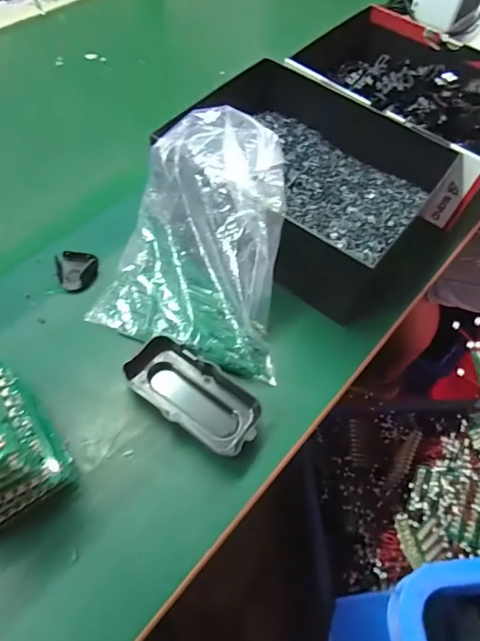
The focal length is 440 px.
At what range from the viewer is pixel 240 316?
36.4cm

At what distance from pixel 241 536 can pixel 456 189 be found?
29.19 inches

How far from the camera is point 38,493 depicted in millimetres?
299

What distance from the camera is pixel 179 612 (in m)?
0.804

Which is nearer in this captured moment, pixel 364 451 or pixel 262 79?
pixel 262 79

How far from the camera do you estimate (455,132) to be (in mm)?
482

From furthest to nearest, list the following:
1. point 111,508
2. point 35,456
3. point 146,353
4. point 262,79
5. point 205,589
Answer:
point 205,589, point 262,79, point 146,353, point 111,508, point 35,456

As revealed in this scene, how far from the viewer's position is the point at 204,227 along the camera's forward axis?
0.369m

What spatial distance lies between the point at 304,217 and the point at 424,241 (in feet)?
0.510

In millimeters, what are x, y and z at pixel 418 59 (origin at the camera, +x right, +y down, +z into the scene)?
(222, -326, 548)

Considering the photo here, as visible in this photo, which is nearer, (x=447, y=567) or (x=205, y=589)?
(x=447, y=567)

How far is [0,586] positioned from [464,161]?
0.506 metres

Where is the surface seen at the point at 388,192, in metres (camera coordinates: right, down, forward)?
(0.146, -0.126, 0.432)

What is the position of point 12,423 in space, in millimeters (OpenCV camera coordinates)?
(-137, 62, 264)

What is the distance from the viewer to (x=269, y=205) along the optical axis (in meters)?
0.352

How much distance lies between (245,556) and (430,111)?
32.04 inches

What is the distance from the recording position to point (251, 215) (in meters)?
0.356

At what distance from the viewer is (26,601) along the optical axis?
28.0 cm

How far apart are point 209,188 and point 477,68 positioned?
383 mm

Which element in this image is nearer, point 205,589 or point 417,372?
point 205,589

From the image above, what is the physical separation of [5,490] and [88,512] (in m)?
0.068

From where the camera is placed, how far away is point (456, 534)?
569 millimetres

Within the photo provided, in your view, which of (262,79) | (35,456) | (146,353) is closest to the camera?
(35,456)
